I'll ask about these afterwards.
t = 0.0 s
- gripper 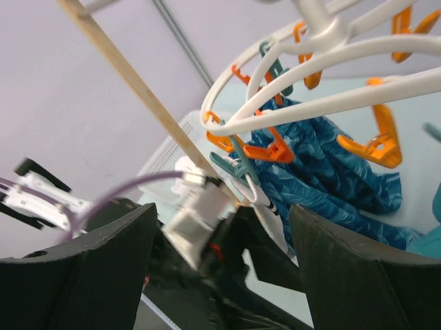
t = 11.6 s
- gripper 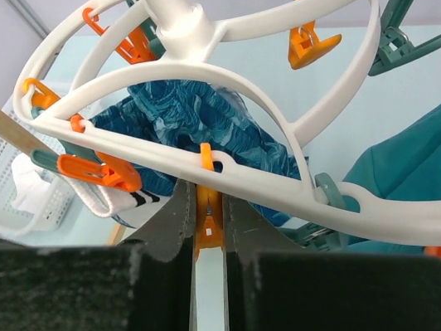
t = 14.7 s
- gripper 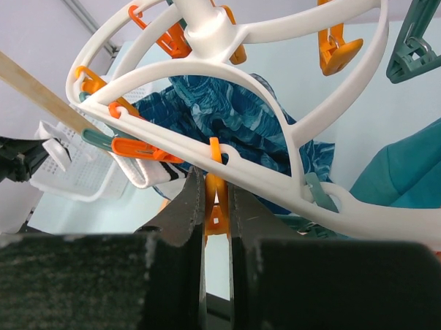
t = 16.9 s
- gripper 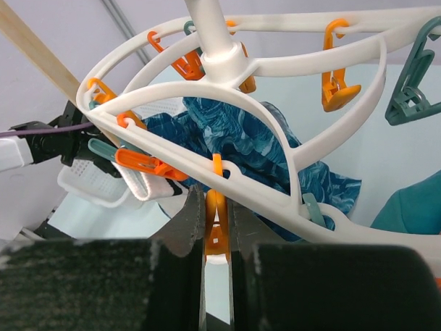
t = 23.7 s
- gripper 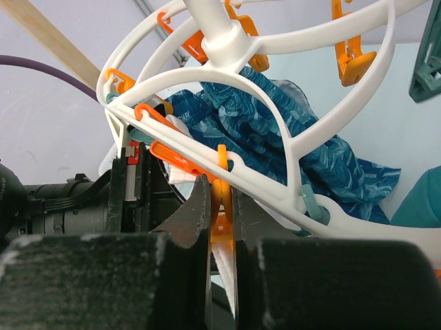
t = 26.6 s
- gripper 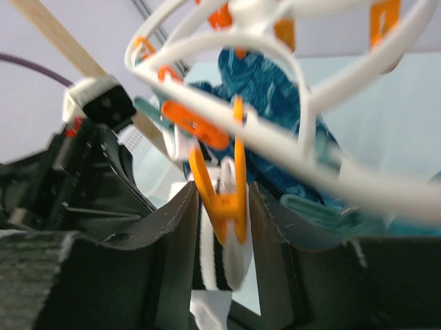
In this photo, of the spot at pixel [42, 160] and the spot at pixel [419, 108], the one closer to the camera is the spot at pixel [42, 160].
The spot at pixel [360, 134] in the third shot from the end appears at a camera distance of 25.4 inches.
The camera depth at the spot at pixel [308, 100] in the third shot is 27.3 inches.
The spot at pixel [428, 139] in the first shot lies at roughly 21.7 inches from the camera.
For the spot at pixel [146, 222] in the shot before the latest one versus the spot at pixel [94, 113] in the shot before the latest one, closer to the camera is the spot at pixel [146, 222] in the shot before the latest one.
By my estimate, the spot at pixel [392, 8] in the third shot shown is 25.7 inches from the camera.
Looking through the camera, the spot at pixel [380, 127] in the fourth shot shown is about 25.2 inches away.
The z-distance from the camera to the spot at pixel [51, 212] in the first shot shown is 15.0 inches.
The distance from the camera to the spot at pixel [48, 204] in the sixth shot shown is 7.4 inches.
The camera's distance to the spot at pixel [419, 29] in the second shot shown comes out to 28.1 inches.
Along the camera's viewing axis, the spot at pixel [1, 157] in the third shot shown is 19.4 inches out.
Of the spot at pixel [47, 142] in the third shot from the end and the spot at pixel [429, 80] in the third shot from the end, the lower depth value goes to the spot at pixel [47, 142] in the third shot from the end.
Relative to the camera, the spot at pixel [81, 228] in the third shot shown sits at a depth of 28.9 inches.
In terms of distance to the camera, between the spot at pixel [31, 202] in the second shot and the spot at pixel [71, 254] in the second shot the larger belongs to the spot at pixel [31, 202] in the second shot.
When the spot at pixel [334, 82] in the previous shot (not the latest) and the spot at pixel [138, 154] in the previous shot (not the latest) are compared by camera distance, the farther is the spot at pixel [334, 82] in the previous shot (not the latest).
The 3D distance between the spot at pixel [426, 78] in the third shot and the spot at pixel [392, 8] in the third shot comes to 7.0 inches.
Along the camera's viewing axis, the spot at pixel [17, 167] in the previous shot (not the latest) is 29.9 inches out.
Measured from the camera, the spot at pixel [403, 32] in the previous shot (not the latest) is 23.8 inches away.
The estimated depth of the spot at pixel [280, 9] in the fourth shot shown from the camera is 26.8 inches.
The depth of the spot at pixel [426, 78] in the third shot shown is 25.1 inches.
